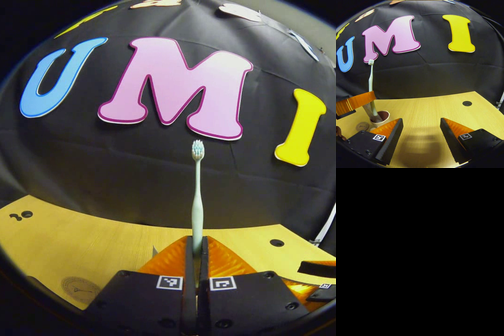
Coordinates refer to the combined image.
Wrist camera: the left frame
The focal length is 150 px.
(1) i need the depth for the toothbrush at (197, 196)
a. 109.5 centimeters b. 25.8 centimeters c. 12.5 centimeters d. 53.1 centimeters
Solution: c
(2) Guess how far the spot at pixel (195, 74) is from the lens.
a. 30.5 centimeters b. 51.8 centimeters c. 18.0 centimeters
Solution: a
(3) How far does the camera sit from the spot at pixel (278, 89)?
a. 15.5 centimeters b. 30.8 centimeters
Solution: b
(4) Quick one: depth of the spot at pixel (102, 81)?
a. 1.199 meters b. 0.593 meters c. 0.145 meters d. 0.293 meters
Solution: d
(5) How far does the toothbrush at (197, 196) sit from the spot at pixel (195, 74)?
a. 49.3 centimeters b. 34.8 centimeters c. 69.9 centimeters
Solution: b
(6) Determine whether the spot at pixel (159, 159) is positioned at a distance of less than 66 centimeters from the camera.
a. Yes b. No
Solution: a
